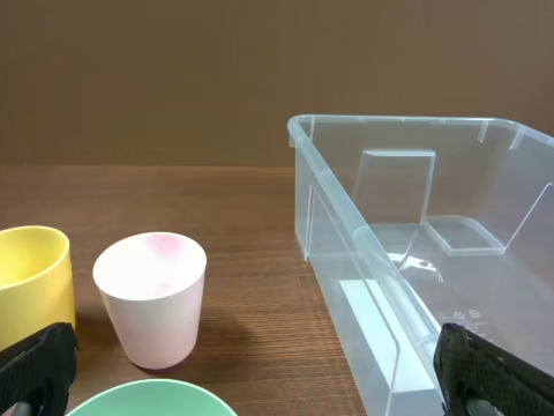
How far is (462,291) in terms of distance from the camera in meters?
0.382

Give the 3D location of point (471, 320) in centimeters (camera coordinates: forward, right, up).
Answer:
(34.8, 17.7, -10.3)

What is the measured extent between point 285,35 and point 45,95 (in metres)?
0.360

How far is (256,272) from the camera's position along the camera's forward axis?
1.277ft

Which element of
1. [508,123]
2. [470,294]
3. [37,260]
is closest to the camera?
[37,260]

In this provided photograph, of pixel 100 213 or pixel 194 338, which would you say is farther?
pixel 100 213

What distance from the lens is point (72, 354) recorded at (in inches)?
3.62

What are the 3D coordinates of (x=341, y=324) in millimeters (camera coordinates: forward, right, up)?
(310, 52, -95)

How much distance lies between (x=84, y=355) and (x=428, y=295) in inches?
12.36

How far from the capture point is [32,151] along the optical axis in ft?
1.858

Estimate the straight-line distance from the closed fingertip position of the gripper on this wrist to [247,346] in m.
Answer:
0.226

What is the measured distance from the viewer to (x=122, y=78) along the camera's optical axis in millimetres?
531

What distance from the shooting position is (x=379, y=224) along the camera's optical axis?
0.483 m

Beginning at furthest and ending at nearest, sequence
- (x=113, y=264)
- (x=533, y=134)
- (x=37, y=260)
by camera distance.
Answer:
(x=533, y=134)
(x=37, y=260)
(x=113, y=264)

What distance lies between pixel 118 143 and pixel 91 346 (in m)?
0.370

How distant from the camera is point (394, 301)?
0.558 ft

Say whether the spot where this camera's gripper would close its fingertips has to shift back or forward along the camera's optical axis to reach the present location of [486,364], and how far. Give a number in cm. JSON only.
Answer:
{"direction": "back", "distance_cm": 1.8}

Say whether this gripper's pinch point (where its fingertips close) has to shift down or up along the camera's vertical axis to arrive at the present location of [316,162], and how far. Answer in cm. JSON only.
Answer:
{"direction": "up", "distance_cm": 7.1}

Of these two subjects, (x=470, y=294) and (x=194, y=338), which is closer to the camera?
(x=194, y=338)

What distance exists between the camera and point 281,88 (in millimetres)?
569

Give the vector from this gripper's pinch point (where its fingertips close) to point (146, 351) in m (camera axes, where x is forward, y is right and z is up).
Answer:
(0.167, -0.088, -0.069)

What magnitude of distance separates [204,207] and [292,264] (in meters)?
0.158

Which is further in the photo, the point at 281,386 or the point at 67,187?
the point at 67,187

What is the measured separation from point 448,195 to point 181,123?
0.394 m

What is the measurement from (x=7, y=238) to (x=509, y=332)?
430mm

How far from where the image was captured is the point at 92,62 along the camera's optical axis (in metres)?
0.517

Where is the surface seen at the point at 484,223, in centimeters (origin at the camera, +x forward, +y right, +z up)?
(48.3, 26.0, -2.0)
